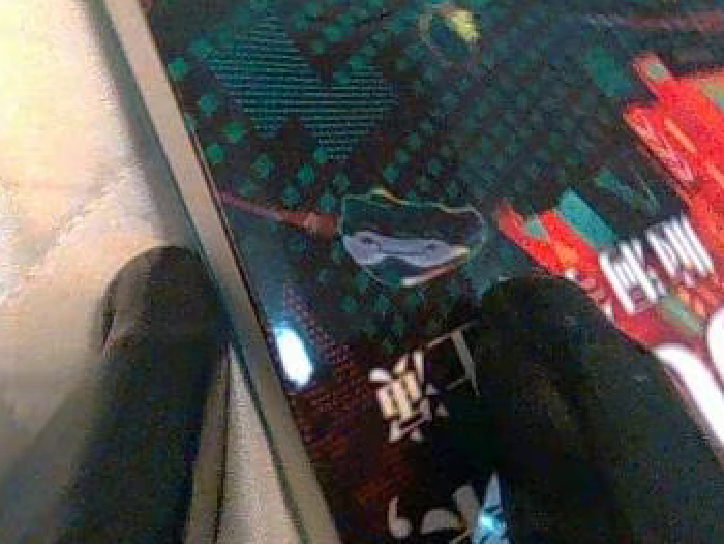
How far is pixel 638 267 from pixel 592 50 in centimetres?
3.4

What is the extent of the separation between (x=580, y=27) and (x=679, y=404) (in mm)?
71

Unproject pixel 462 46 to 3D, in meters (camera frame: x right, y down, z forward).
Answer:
(0.014, -0.031, 0.117)

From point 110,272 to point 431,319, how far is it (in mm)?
39

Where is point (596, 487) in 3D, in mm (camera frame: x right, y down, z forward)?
(18, 17, 69)

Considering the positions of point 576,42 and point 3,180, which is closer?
point 3,180

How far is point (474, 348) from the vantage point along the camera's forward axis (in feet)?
0.327

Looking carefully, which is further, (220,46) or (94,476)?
(220,46)

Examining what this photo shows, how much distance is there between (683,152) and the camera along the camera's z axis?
0.129 m

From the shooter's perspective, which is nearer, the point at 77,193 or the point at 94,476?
the point at 94,476

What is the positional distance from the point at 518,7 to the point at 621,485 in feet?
0.260

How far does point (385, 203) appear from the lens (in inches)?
4.05

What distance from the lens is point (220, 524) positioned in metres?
0.095

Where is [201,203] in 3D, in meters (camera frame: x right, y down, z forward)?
(-0.018, -0.008, 0.094)

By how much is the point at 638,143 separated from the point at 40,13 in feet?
0.280

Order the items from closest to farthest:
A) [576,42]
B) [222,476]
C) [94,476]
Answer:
[94,476]
[222,476]
[576,42]

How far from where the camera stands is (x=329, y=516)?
90mm

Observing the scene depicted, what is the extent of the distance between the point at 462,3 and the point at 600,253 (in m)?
0.040

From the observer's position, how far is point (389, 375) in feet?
0.313

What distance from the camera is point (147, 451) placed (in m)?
0.065

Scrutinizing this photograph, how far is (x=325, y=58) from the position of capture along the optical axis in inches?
4.12

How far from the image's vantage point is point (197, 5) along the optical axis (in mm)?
98

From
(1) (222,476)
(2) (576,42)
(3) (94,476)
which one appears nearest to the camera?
(3) (94,476)
